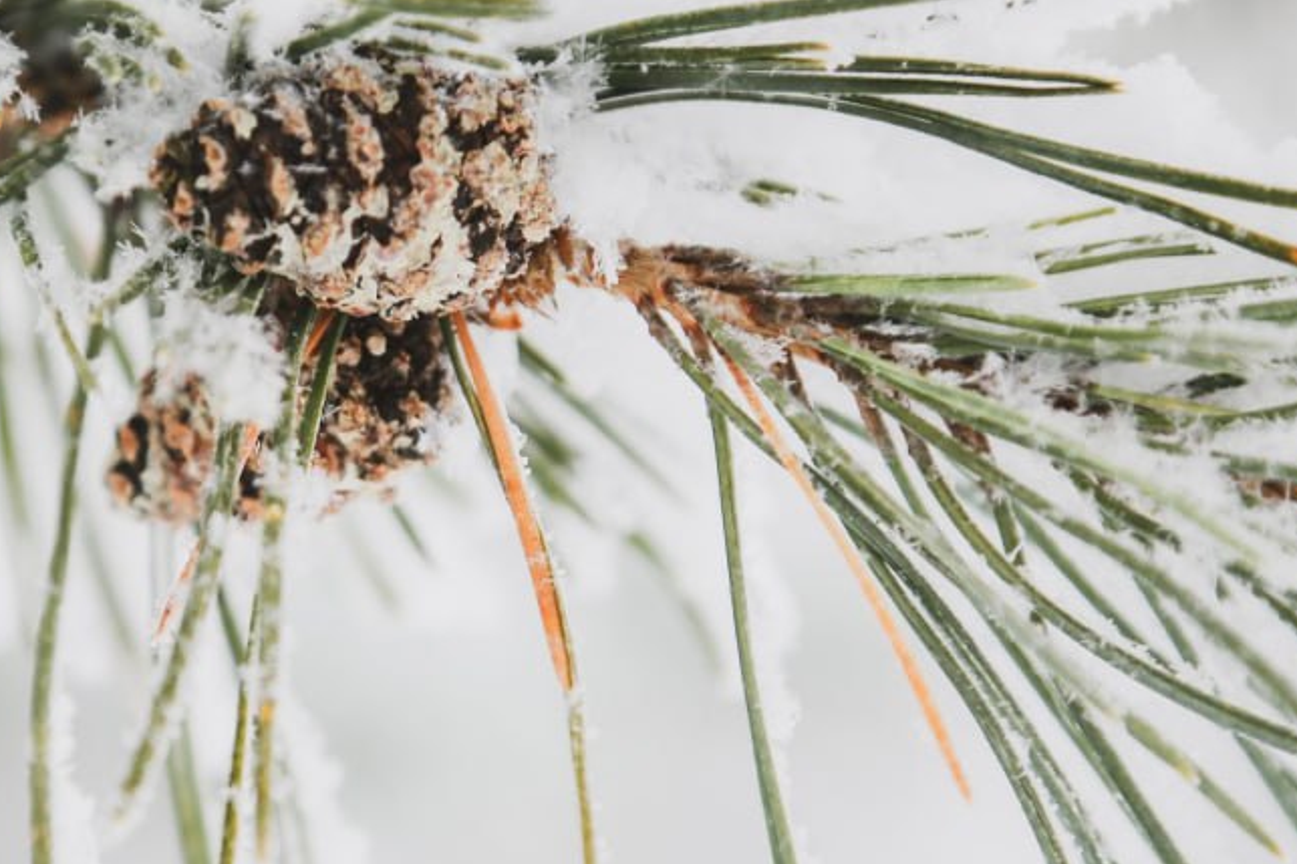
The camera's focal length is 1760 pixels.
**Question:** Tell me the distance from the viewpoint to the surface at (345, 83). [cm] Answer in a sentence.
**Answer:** The surface at (345, 83) sits 14.0 cm from the camera.

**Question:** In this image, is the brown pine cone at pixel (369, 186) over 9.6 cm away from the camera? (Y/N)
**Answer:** Y

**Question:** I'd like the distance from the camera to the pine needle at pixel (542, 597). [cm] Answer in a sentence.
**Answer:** The range from the camera to the pine needle at pixel (542, 597) is 15.3 cm.

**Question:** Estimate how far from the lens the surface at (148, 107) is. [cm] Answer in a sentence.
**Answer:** The surface at (148, 107) sits 14.4 cm from the camera.

